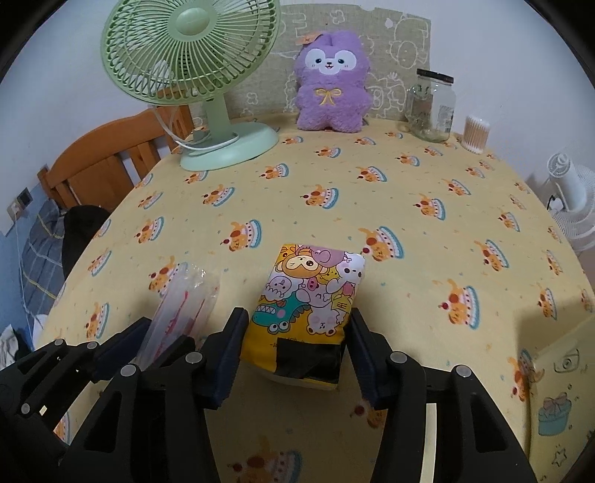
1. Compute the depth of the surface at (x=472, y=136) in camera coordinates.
0.302 metres
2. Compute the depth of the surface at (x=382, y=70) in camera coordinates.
0.333 metres
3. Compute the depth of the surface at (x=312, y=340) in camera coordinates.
0.097 metres
